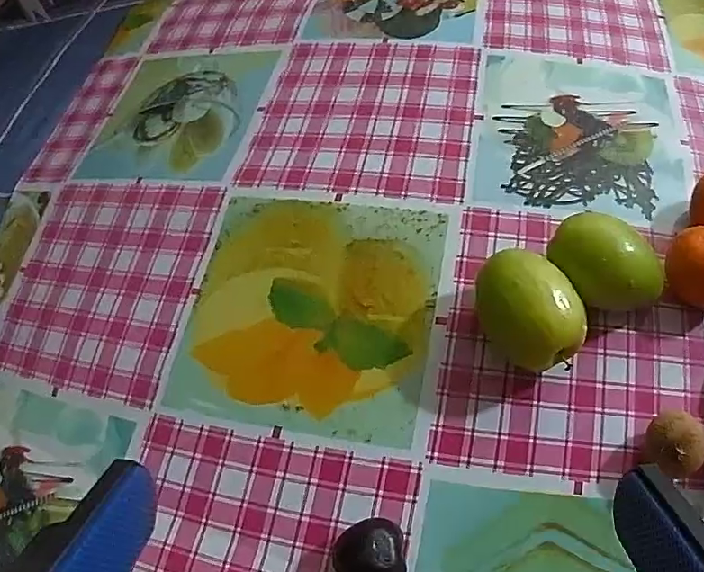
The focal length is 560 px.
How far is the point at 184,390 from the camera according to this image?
240 millimetres

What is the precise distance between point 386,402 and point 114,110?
281 mm

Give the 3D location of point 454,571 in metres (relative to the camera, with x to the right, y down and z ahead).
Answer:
(0.037, 0.106, 0.184)

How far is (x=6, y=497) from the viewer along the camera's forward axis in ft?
0.72

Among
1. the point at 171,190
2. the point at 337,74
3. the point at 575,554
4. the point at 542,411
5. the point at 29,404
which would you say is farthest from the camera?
the point at 337,74

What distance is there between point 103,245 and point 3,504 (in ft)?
0.50

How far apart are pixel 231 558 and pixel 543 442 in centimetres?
13.3

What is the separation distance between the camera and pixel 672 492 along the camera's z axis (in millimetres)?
85

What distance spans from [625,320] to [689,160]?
0.366 ft

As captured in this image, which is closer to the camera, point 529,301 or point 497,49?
point 529,301

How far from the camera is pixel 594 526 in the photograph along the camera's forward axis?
18.4cm

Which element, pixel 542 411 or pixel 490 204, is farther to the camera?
pixel 490 204

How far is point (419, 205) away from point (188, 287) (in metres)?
0.12

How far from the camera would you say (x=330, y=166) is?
0.29 metres

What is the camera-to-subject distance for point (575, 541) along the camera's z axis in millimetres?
182

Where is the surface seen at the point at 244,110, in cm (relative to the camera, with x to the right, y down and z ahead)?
(-6.7, -10.8, 32.6)

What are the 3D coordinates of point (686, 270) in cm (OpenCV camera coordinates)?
(14.2, -0.8, 20.5)

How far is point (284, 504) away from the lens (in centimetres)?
20.8

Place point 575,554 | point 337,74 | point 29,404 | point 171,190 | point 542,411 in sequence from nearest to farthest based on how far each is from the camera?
point 575,554 → point 542,411 → point 29,404 → point 171,190 → point 337,74

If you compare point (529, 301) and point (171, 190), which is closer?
point (529, 301)

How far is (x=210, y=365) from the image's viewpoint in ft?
0.80

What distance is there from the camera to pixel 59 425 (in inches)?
9.46

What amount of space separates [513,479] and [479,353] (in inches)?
2.20
